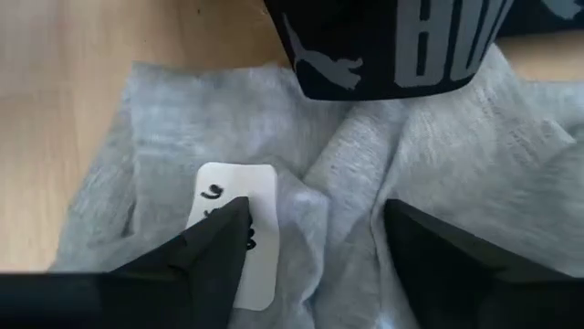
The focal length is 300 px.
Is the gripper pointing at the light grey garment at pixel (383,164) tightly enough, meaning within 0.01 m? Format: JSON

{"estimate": false}

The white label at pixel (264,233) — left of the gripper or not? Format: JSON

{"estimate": true}

